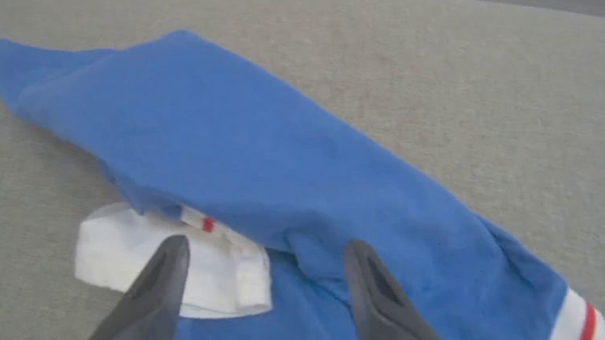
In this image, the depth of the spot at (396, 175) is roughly 20.3 centimetres.
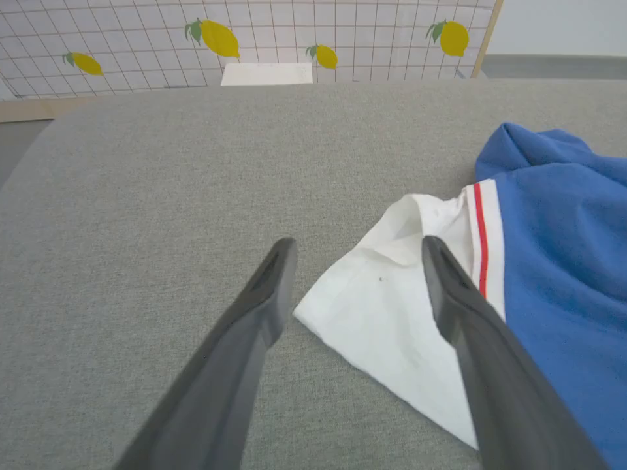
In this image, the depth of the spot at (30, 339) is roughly 21.5 centimetres.
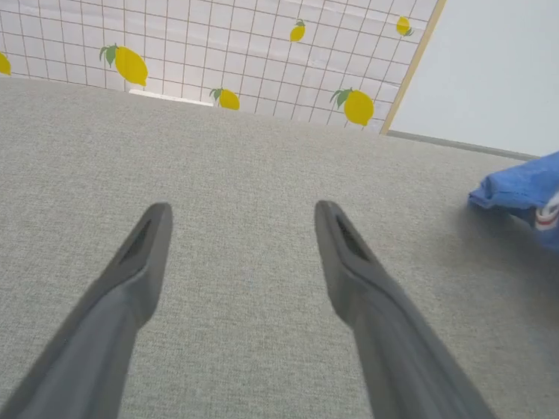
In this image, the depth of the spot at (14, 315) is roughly 17.4 centimetres.
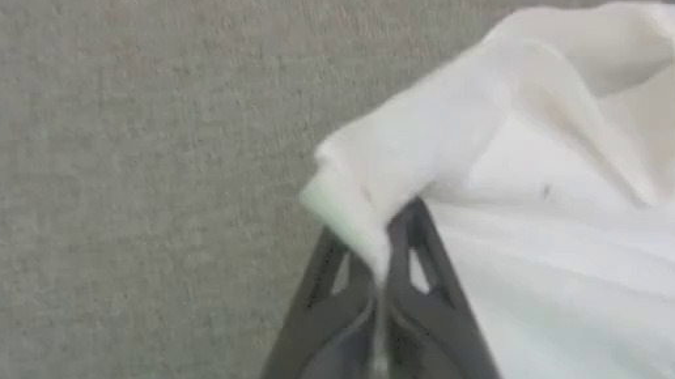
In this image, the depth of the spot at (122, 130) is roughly 17.6 centimetres.
